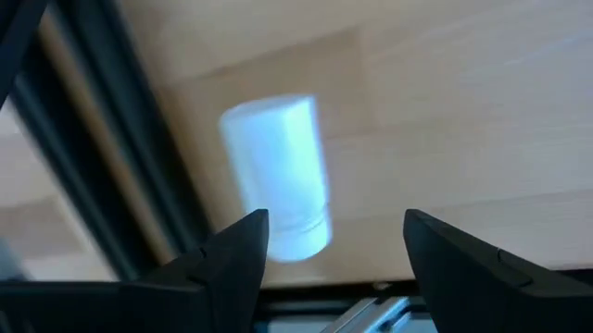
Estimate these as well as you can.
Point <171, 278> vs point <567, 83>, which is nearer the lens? Point <171, 278> is nearer the lens.
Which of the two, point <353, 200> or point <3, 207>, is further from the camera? Point <3, 207> lies farther out.
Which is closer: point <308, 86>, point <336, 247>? Point <308, 86> is nearer the lens.
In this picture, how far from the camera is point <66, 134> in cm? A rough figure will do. Roughly 17 cm from the viewpoint.
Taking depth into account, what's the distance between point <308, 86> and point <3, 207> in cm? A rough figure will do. Just about 25 cm.
